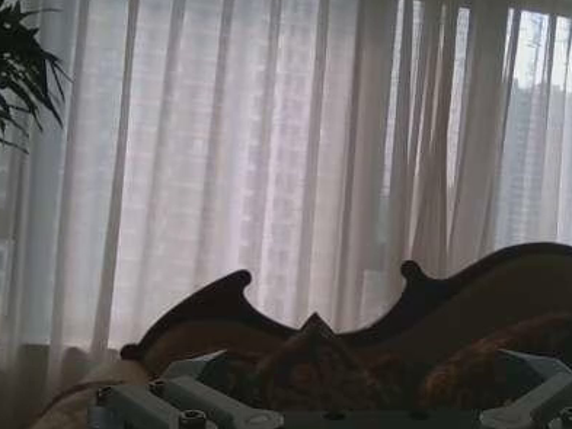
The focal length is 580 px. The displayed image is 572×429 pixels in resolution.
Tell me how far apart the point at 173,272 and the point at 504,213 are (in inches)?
57.33

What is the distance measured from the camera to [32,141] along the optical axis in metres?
2.32

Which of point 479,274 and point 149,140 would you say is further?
point 149,140

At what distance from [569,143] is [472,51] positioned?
61.7 cm

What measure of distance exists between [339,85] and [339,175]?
38.3 cm

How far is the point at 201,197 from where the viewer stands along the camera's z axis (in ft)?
7.77

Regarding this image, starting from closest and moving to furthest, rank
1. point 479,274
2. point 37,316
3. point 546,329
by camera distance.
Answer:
point 546,329, point 479,274, point 37,316

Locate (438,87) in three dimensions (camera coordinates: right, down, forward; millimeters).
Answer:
(667, -554, 2458)

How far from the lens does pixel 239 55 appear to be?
7.849 feet

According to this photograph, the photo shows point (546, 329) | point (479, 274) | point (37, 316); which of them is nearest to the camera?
point (546, 329)

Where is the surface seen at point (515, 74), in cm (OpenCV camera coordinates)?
(103.8, -63.3, 250.9)

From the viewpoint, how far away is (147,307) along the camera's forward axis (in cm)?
234.4

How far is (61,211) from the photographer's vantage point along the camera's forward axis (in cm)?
232.4

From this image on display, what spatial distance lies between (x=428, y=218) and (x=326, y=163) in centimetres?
50.2

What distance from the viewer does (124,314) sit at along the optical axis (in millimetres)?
2336

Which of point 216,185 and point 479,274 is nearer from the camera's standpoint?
point 479,274

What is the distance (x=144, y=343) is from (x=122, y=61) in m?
1.20

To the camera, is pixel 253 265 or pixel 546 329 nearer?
pixel 546 329

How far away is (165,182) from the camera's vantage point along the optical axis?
7.732 ft

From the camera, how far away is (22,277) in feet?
7.58

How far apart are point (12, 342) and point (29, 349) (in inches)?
2.82

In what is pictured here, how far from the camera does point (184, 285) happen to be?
7.700ft

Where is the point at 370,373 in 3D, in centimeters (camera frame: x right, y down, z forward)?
(24.3, 45.6, 161.7)
